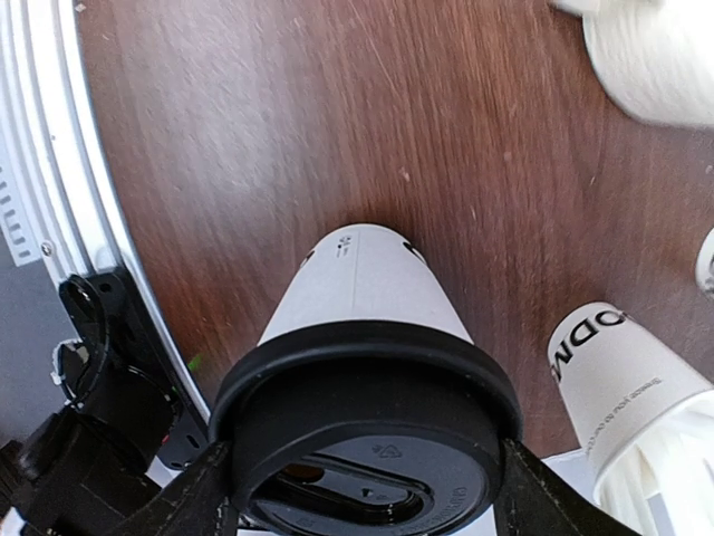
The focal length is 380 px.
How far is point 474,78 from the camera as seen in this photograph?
0.168 metres

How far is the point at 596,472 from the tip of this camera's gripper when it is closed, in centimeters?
13.1

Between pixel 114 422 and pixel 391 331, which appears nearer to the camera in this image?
pixel 391 331

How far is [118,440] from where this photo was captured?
18.7 centimetres

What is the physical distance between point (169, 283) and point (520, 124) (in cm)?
22.5

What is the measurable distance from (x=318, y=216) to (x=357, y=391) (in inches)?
5.38

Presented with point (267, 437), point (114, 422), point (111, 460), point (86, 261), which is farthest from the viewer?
point (86, 261)

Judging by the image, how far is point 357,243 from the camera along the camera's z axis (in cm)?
16.1

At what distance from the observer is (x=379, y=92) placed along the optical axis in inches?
6.78

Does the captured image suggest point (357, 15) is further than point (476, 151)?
No

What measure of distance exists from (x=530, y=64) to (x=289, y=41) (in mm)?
122

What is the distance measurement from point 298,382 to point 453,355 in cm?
3.4

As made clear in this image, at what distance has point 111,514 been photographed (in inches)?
5.27

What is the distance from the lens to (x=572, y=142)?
178 millimetres

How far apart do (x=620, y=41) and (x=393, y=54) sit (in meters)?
0.111

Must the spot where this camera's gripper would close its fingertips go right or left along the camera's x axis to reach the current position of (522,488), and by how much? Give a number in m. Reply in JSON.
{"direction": "right", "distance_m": 0.036}

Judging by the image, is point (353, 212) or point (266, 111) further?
point (353, 212)

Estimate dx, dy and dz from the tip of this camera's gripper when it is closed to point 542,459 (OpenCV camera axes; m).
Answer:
(0.164, 0.124, 0.198)

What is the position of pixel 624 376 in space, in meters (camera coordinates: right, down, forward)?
(0.132, 0.056, 0.154)

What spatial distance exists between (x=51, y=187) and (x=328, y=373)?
239 millimetres

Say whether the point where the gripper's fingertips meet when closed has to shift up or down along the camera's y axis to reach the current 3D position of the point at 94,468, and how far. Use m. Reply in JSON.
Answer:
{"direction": "down", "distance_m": 0.049}

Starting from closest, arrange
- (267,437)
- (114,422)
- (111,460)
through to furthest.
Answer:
1. (267,437)
2. (111,460)
3. (114,422)

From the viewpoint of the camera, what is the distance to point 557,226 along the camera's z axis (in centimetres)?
19.9

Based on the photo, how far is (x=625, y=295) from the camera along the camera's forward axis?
21.7 centimetres

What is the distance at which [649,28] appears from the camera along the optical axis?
0.336 ft

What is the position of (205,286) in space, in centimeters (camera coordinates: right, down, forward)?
(-9.6, 1.3, 21.8)

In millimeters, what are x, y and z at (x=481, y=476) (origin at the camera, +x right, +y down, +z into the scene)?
(29, 51, 79)
